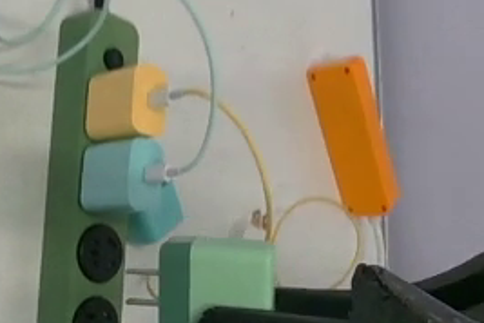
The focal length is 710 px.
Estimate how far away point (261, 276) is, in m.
0.276
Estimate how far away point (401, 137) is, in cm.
85.4
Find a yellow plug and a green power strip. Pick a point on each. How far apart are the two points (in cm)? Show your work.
Yellow plug: at (125, 97), depth ≈ 41.3 cm
Green power strip: at (80, 276), depth ≈ 43.0 cm
Offset across the image ≈ 11.0 cm
Depth offset = 43.0 - 41.3 = 1.7 cm
Distance = sqrt(offset across the image^2 + depth offset^2) = sqrt(11.0^2 + 1.7^2) = 11.1 cm
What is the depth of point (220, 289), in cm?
27.7
